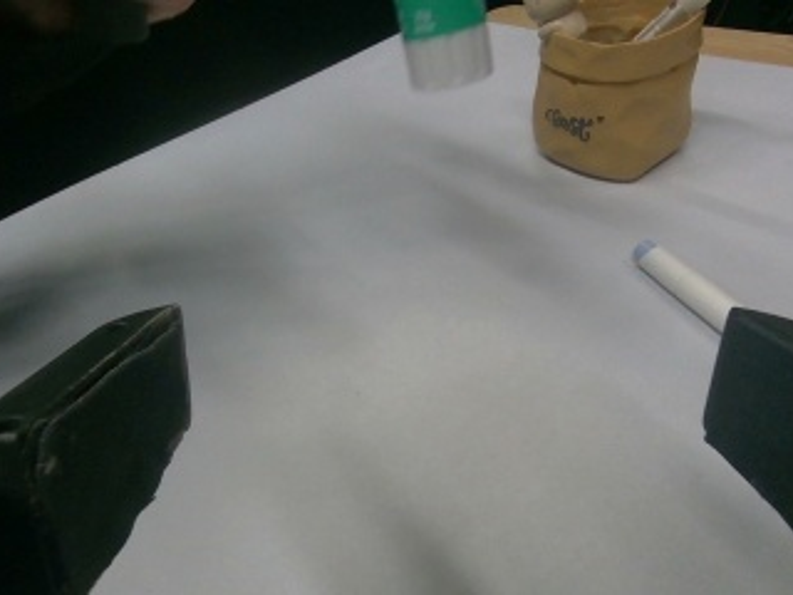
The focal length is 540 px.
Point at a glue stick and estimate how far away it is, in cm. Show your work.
Location: (459, 63)
Opposite edges: (404, 47), (488, 36)
Apparent size = √((488 - 404)² + (47 - 36)²) = 85 px
Actual size ≈ 2.4 cm
Depth = focal length × actual size / apparent size = 540 × 2.4 / 85 = 15.2 cm
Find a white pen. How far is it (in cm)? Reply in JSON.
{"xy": [677, 278], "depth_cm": 22.4}
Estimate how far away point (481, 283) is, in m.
0.262
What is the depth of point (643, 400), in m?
0.197
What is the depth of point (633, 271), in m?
0.246
